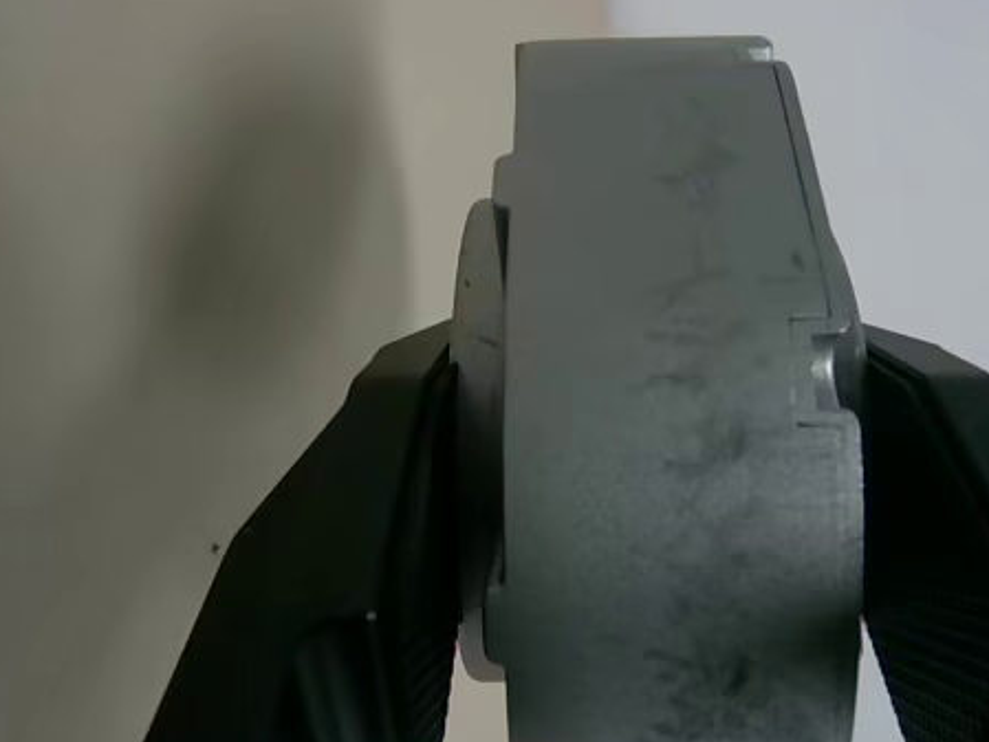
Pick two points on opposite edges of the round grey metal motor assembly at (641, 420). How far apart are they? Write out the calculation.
True size ≈ 3.5 cm
Opposite edges: (457, 420), (855, 420)
Apparent size = 855 − 457 = 398 px
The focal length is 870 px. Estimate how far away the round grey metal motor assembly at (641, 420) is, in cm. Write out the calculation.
Distance from the camera = focal length × true size ÷ apparent size = 870 × 3.5 ÷ 398 = 7.7 cm
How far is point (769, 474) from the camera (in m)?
0.07
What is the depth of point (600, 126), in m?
0.09
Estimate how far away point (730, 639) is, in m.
0.07
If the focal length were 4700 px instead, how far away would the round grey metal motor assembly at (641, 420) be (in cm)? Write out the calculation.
Distance from the camera = focal length × true size ÷ apparent size = 4700 × 3.5 ÷ 398 = 41.3 cm
